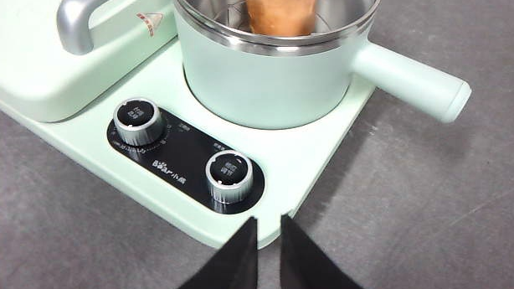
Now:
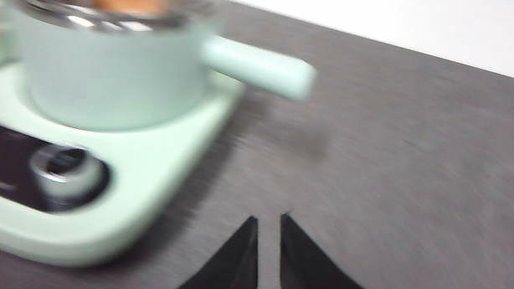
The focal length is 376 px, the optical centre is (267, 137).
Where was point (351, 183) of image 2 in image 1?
[488, 193]
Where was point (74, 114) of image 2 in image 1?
[230, 112]
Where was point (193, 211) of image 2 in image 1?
[323, 204]
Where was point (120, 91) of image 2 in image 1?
[272, 100]
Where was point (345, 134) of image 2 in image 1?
[490, 130]
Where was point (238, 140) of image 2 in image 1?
[369, 128]
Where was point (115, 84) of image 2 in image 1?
[269, 94]
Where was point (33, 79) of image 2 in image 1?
[198, 79]
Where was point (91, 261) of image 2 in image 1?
hidden
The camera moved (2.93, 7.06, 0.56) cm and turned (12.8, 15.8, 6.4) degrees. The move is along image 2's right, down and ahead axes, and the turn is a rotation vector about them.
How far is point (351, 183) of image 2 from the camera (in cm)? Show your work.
Same point in image 1: (488, 193)
Lens distortion: small
With the camera's turn undone = (488, 193) rotated by (-12.8, -15.8, -6.4) degrees = (381, 253)
Disparity in y = 253 - 183 = 70 px
Pixels from centre = 253 - 137 = 116 px
Depth = (focal length × move down - pixels from centre × move ahead) / disparity = (376 × 7.06 - 116 × 0.56) / 70 = (2654.56 - 64.96) / 70 = 2589.6 / 70 = 37.0 cm
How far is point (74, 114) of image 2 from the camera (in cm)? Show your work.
Same point in image 1: (230, 112)
Lens distortion: small
With the camera's turn undone = (230, 112) rotated by (-12.8, -15.8, -6.4) degrees = (120, 209)
Disparity in y = 209 - 114 = 95 px
Pixels from centre = 209 - 137 = 72 px
Depth = (focal length × move down - pixels from centre × move ahead) / disparity = (376 × 7.06 - 72 × 0.56) / 95 = (2654.56 - 40.32) / 95 = 2614.24 / 95 = 27.5 cm
